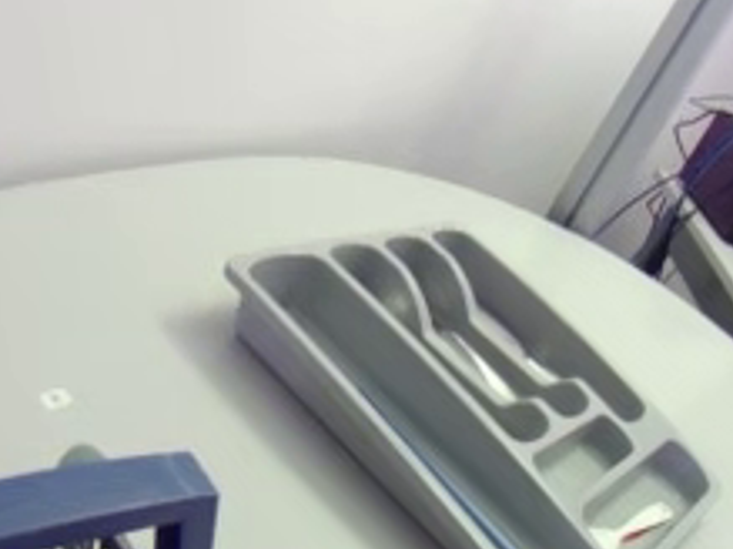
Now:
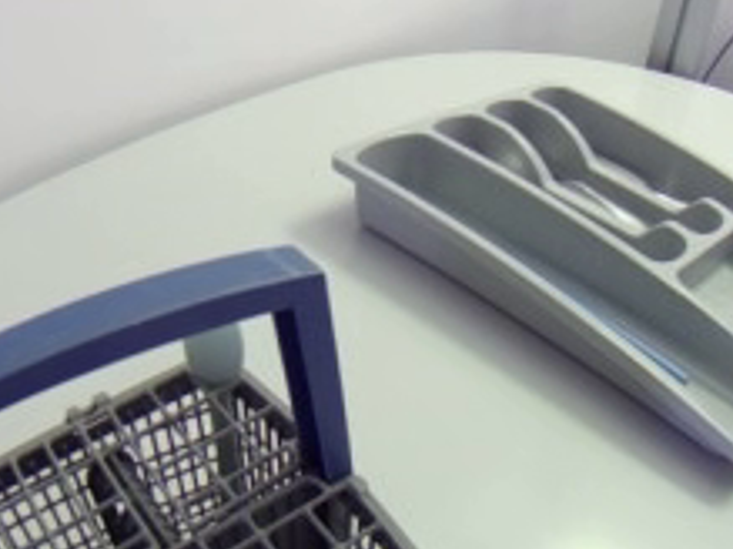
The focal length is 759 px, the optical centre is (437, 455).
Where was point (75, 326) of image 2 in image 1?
out of view
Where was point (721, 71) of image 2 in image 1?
[617, 228]
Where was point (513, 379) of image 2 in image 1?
[354, 533]
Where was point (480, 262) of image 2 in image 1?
[346, 410]
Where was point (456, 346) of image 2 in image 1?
[305, 487]
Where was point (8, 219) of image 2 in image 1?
out of view
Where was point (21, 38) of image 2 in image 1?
out of view
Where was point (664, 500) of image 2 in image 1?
out of view
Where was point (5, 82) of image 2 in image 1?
out of view
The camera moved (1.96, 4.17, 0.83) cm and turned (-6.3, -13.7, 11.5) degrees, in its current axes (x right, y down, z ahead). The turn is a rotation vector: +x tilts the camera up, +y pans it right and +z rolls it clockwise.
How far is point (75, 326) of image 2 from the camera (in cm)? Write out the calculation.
Match in image 1: out of view, so can't triangulate
Depth ≈ 15.1 cm
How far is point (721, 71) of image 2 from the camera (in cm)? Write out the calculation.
Match in image 1: (617, 228)
Lens distortion: too large to triangulate
Depth ≈ 138.1 cm
